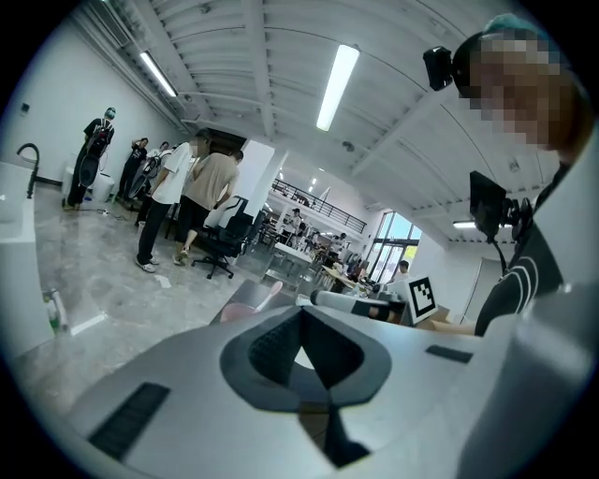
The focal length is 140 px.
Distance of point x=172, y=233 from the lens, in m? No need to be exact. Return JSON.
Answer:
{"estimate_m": 2.20}
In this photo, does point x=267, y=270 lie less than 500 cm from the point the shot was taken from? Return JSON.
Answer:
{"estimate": true}
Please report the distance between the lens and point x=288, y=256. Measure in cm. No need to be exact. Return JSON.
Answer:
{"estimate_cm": 246}
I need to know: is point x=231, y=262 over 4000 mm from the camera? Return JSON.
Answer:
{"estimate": false}
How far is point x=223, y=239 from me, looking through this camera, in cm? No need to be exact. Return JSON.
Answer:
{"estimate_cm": 203}
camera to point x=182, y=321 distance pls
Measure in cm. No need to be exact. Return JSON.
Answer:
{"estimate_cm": 89}
